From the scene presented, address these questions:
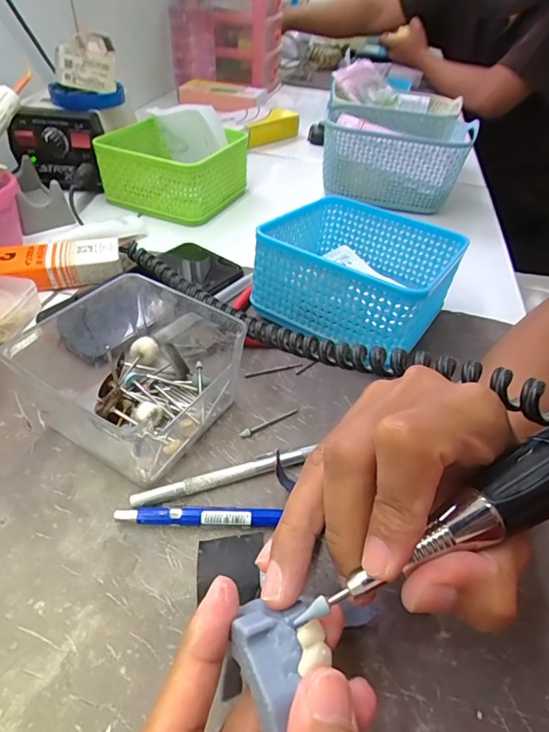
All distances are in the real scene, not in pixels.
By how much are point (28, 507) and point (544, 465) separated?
0.775ft

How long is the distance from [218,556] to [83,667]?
2.69 inches

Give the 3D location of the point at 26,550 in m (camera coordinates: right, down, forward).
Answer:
(-0.121, 0.090, 0.207)

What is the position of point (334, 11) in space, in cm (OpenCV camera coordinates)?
(19.3, -114.1, 137.3)

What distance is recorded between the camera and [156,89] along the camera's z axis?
2.870 feet

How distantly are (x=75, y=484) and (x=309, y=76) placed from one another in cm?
110.0

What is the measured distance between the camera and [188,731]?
11.8 centimetres

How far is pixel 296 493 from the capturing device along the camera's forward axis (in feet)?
0.501

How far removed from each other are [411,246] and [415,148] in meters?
0.161

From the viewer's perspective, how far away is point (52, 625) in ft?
0.609

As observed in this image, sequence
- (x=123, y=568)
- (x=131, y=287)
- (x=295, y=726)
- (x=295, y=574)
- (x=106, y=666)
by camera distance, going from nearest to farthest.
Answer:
(x=295, y=726) → (x=295, y=574) → (x=106, y=666) → (x=123, y=568) → (x=131, y=287)

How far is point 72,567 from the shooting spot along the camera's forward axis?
203mm

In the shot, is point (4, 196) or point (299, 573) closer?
point (299, 573)

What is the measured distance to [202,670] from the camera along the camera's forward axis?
125mm

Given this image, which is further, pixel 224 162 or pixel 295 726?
pixel 224 162

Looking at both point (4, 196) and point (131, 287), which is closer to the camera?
point (131, 287)

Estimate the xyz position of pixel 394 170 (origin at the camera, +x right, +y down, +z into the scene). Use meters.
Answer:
(0.135, -0.219, 0.478)

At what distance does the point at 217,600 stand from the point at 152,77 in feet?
3.315

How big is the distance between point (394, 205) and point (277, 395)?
1.104 feet

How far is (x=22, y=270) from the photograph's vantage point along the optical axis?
34.4cm

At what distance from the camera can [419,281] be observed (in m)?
0.380

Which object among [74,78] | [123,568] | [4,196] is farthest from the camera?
[74,78]

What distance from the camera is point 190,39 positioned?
819 mm
